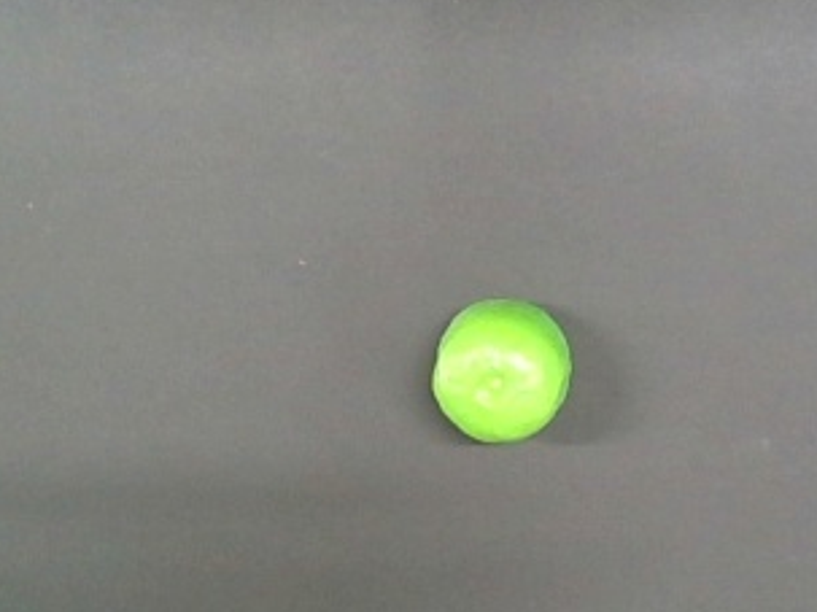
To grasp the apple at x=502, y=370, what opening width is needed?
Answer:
About 0.075 m.
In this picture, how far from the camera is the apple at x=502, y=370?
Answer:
About 0.548 m.
